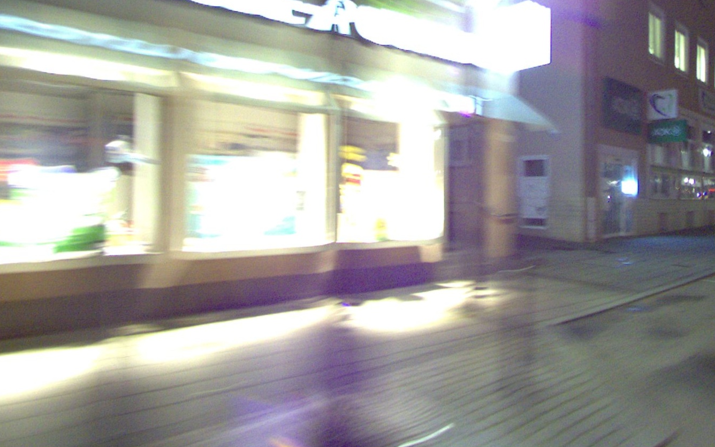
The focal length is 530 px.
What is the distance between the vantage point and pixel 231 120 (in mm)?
10340

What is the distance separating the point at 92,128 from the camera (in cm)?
959

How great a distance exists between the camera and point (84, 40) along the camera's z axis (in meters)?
5.52

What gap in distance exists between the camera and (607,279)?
8.58m

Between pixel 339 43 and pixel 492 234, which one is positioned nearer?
pixel 339 43

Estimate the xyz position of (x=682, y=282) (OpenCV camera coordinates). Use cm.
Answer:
(533, 94, 843)

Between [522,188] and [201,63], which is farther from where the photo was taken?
[522,188]

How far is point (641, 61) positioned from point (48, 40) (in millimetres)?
17047

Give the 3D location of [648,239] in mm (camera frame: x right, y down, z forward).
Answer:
(8490, 442, 14966)

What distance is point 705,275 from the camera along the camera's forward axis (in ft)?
30.3

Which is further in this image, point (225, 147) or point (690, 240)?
point (690, 240)

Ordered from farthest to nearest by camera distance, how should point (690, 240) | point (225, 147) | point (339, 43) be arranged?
point (690, 240) > point (225, 147) > point (339, 43)

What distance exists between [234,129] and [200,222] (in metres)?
4.61

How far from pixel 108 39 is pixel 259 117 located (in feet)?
17.3

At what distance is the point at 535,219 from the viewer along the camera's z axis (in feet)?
60.6

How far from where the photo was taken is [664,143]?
733 inches

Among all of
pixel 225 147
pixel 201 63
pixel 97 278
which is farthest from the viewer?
pixel 225 147

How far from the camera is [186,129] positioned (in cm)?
627

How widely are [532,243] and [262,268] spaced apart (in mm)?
8989

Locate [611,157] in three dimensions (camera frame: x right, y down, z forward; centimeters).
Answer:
(770, -191, 1548)

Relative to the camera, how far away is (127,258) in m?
5.72

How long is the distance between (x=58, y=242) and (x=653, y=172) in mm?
17819

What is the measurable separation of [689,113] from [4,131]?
72.6 ft
